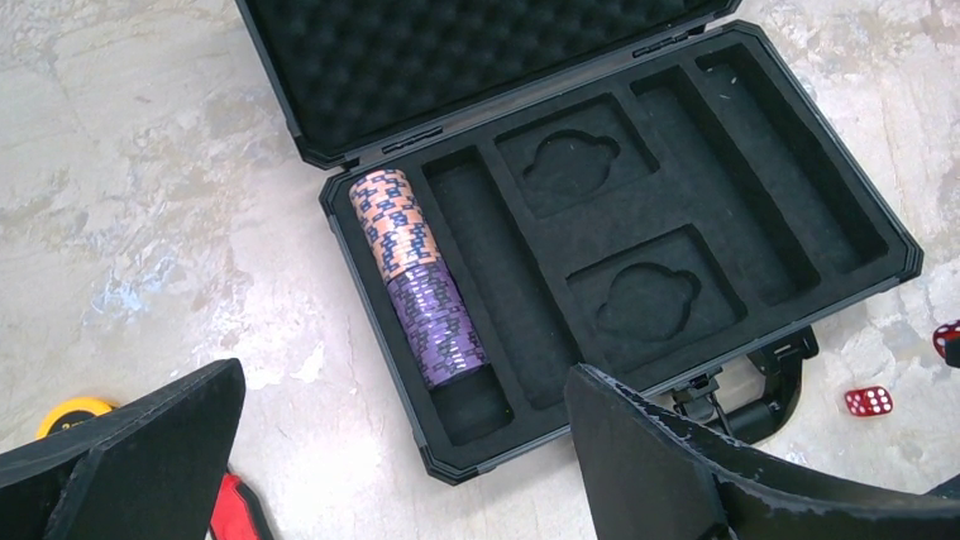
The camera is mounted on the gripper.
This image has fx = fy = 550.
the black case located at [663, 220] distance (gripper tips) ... 259 millimeters
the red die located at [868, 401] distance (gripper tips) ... 354 millimeters
